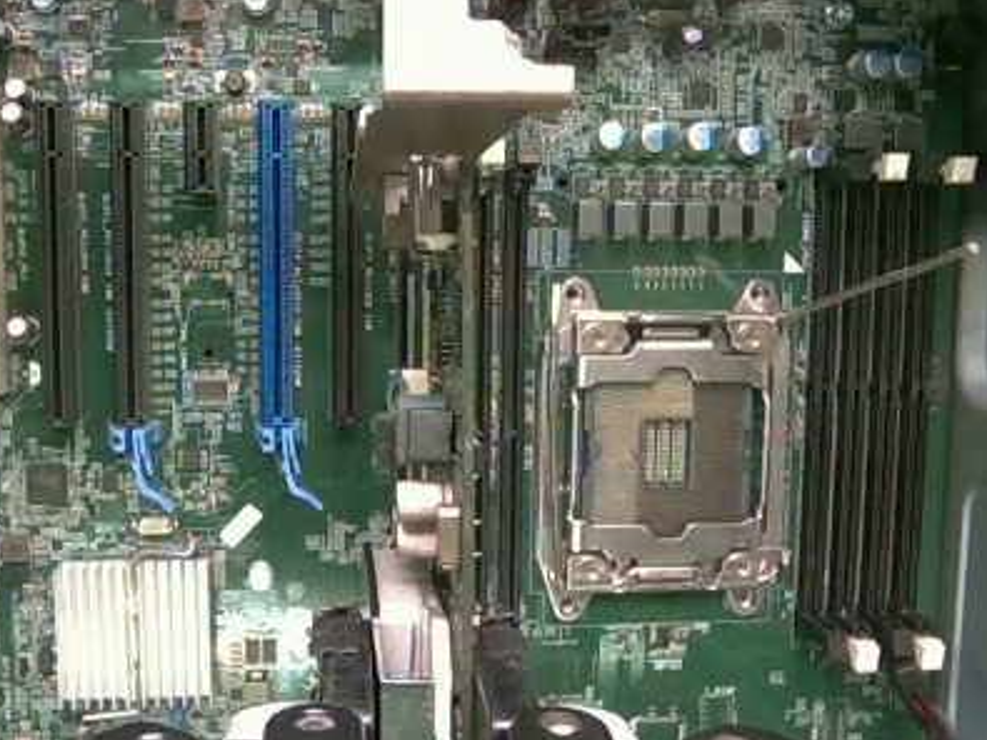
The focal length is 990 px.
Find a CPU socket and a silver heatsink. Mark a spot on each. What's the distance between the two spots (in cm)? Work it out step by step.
CPU socket: pixel (663, 441), depth ≈ 29.0 cm
Silver heatsink: pixel (133, 631), depth ≈ 28.1 cm
Gap across the image ≈ 16.3 cm
Depth gap = 29.0 - 28.1 = 0.9 cm
Total distance = √(gap across the image² + depth gap²) = √(16.3² + 0.9²) = 16.3 cm
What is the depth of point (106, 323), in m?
0.28
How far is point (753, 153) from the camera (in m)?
0.28
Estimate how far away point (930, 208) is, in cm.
28.9
